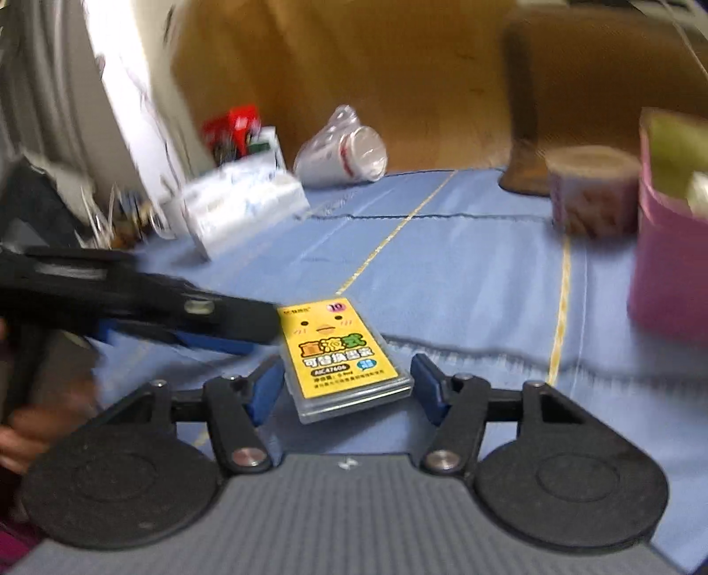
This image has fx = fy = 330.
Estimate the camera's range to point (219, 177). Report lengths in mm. 394 mm or so.
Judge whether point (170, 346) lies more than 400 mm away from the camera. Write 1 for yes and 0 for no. 0
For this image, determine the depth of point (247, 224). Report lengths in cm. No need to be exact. I'd say 39 cm.
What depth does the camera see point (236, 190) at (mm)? That's 397 mm.
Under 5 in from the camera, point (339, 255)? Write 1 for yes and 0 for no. 0
